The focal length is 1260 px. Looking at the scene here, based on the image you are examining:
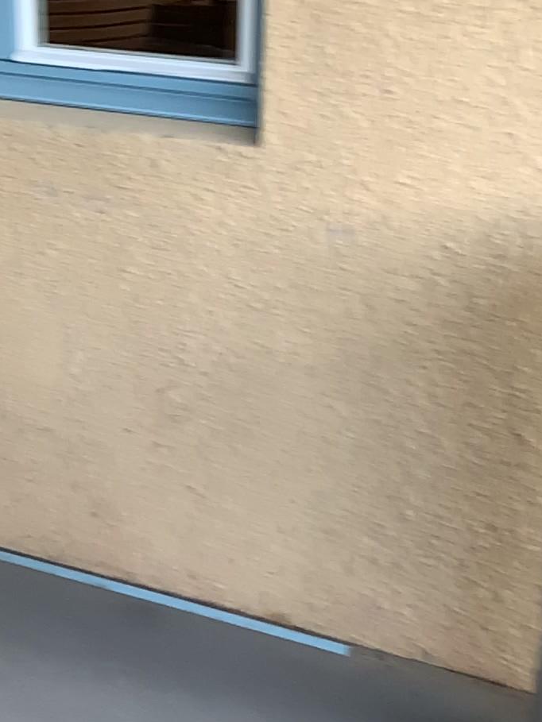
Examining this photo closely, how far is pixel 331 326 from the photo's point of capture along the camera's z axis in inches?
92.2

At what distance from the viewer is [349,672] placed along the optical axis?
2491 mm

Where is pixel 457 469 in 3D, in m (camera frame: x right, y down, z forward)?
(0.34, 0.19, 2.36)

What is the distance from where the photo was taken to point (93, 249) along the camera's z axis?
246 centimetres

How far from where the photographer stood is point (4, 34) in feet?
8.21

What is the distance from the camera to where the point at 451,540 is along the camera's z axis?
2424 mm

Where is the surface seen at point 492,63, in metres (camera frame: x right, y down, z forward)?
(0.36, -0.48, 2.05)

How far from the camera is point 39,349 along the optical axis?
2.59m

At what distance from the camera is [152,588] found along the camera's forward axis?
107 inches

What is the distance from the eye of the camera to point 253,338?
2408 mm

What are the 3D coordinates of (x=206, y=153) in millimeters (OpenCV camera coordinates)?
(-118, -382, 2301)

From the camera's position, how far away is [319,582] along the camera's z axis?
8.43 ft
